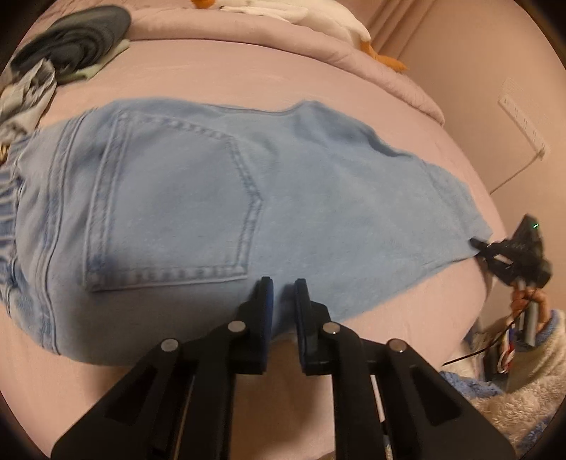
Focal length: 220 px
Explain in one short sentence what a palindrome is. A palindrome is a word or phrase that reads the same forwards and backwards.
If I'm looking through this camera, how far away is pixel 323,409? approximately 0.082 metres
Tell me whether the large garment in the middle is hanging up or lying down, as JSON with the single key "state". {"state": "lying down"}
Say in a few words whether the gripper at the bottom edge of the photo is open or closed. Slightly open
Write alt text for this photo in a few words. Blue jeans on a pink surface
